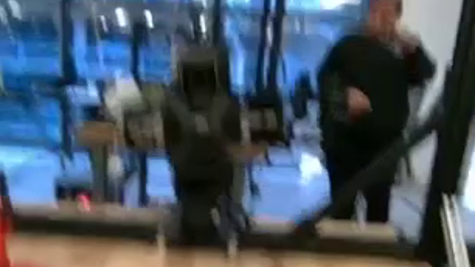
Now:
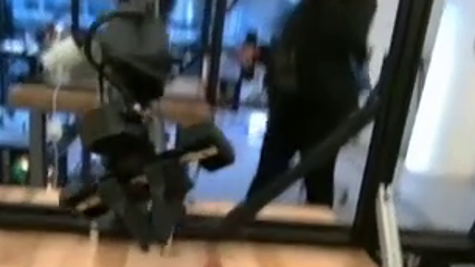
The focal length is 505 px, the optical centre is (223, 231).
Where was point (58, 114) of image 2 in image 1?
[117, 150]
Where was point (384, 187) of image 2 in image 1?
[448, 197]
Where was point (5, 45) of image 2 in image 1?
[69, 94]
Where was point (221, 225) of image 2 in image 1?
[284, 236]
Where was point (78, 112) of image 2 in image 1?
[138, 148]
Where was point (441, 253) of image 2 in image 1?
out of view
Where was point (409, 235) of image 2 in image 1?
out of view
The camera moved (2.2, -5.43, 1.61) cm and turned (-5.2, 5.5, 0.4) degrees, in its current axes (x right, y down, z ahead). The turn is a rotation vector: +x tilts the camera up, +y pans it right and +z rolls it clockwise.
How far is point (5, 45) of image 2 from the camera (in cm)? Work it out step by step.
In image 1: (69, 94)
Lens distortion: small
Without the rotation = (69, 94) rotated by (5.2, -5.5, -0.4) degrees = (7, 39)
Parallax in y = 39 − 45 = -6 px, too small to triangulate
Depth by eye ≈ 405.1 cm
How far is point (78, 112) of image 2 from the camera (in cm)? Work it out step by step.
In image 1: (138, 148)
Lens distortion: small
Without the rotation = (138, 148) rotated by (5.2, -5.5, -0.4) degrees = (84, 99)
Parallax in y = 99 − 112 = -13 px
Pixels from centre = 99 − 231 = -132 px
Depth = (focal length × move down − pixels from centre × move ahead) ÷ parallax = (505 × (-5.43) − (-132) × 1.61) ÷ (-13) = (-2742.15 − (-212.52)) ÷ (-13) = -2529.63 ÷ (-13) = 194.6 cm
